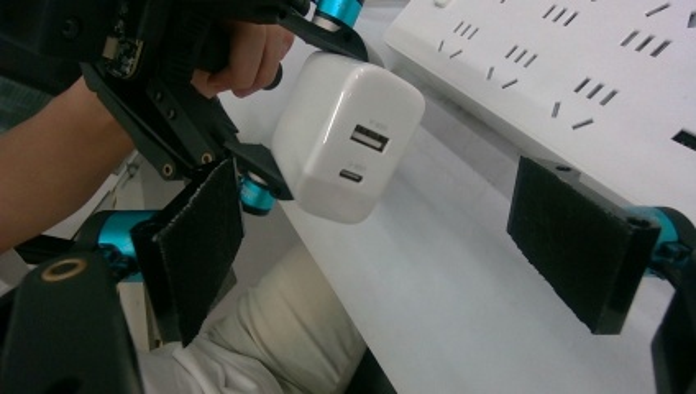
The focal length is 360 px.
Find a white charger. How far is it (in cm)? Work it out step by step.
Position in the image: (352, 117)
Opposite edges: (303, 209), (375, 65)
Span in the image = sqrt((375 - 303)^2 + (209 - 65)^2) = 161 px
Real span ≈ 5.1 cm
Depth = focal length * real span / span in the image = 360 * 5.1 / 161 = 11.4 cm
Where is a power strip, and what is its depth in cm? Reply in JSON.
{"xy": [572, 71], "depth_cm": 15.9}
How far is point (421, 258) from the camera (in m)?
0.208
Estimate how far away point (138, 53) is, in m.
0.155
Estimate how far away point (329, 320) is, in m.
0.424
